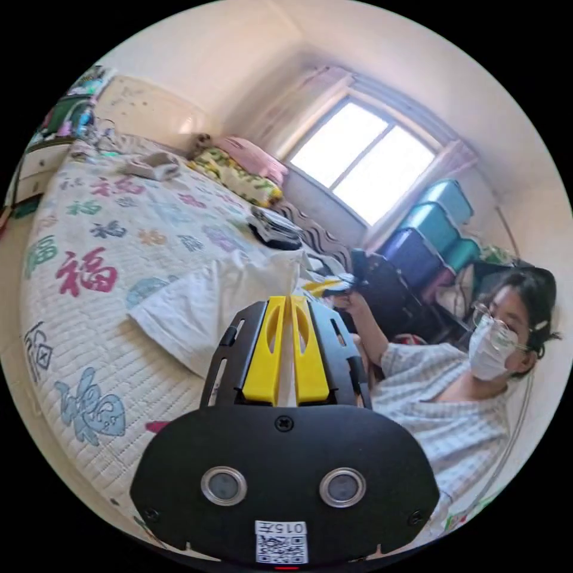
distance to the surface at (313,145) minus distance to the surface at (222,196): 80.3 centimeters.
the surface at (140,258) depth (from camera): 22.7 centimeters.
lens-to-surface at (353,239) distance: 169.0 centimeters.
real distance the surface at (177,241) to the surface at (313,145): 229.6 centimeters.
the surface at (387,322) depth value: 114.7 centimeters.
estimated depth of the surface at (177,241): 32.2 centimeters.
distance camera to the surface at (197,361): 19.0 centimeters.
